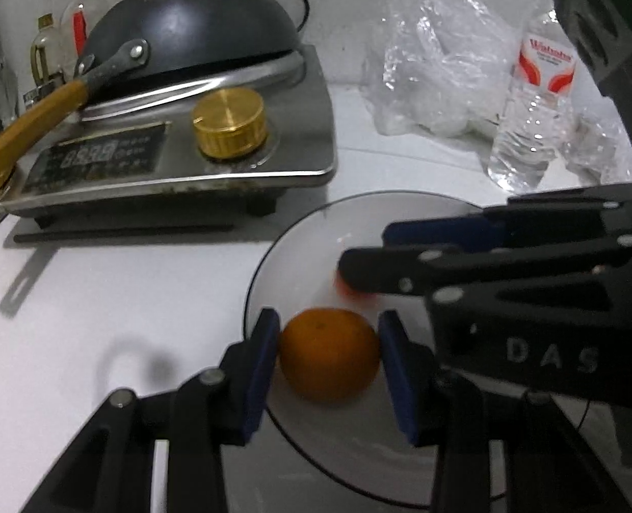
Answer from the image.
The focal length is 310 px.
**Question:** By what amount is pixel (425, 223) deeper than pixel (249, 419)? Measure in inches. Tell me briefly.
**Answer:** Roughly 2.6 in farther from the camera.

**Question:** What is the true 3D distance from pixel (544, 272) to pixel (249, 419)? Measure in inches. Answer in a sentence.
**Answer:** They're about 3.3 in apart.

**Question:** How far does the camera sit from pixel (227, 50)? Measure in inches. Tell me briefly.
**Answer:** 9.2 in.

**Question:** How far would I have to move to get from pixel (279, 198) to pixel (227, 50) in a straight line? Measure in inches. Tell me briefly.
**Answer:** Straight line: 6.1 in.

